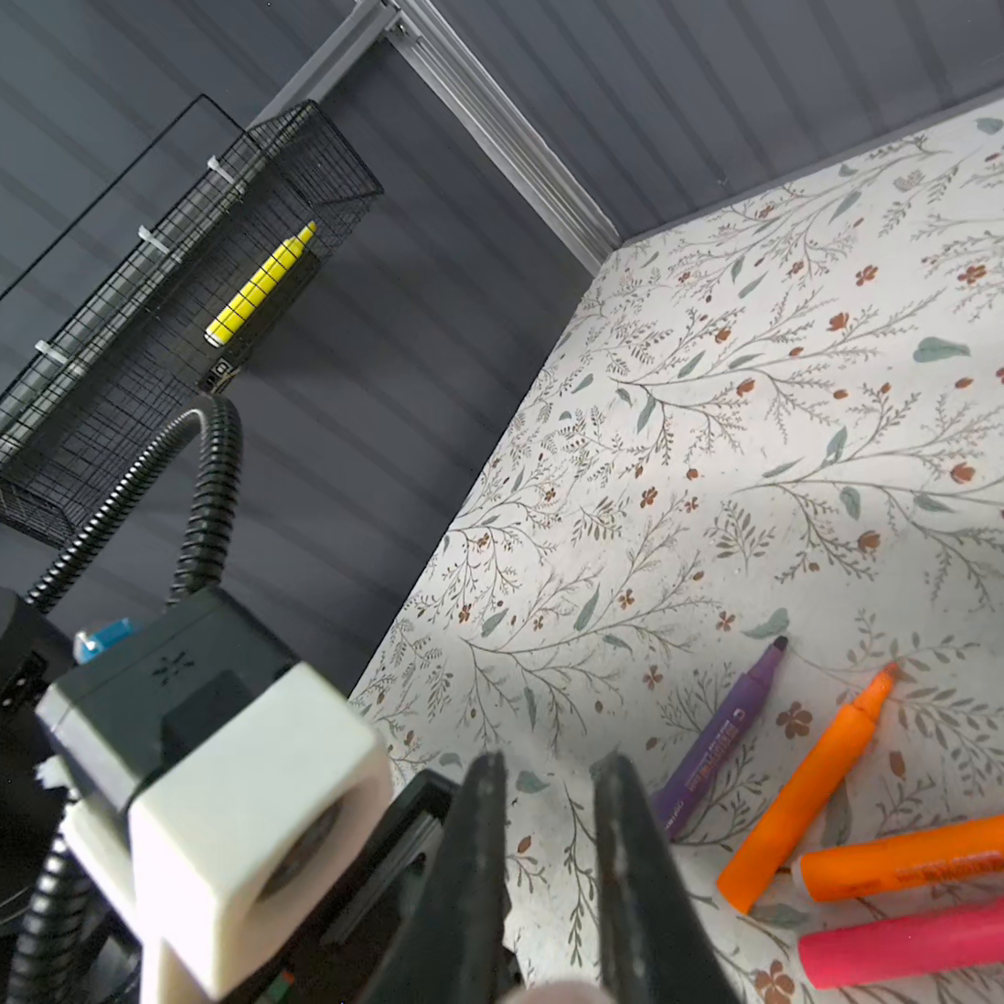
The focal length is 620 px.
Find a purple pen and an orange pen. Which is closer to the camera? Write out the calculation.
Purple pen: at (706, 758), depth ≈ 30.0 cm
Orange pen: at (779, 830), depth ≈ 25.9 cm
Depths: 25.9 < 30.0
Closer to the camera: orange pen
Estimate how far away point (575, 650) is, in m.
0.428
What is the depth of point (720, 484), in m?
0.420
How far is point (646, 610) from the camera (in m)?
0.402
